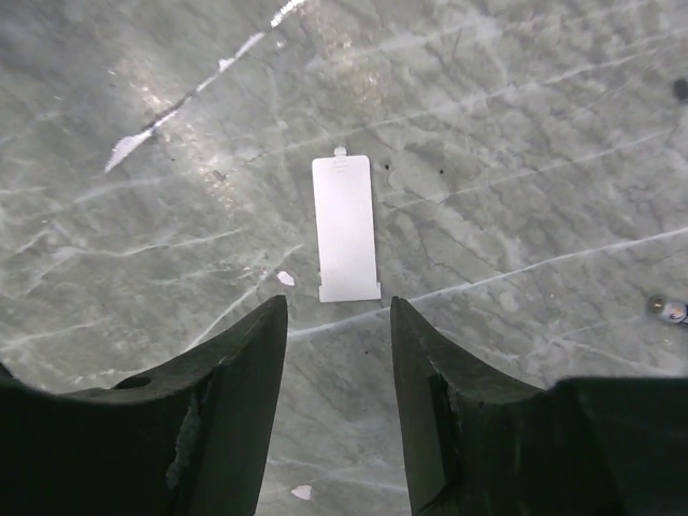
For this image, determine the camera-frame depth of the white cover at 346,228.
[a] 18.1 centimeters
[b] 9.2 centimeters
a
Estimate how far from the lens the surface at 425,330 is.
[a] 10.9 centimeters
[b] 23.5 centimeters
a
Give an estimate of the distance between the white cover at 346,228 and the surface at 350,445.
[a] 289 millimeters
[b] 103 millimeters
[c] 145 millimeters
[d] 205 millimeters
b
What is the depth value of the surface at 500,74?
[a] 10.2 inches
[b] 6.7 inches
b
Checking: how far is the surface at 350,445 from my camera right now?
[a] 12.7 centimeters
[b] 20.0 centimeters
b
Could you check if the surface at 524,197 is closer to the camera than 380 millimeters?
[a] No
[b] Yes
b
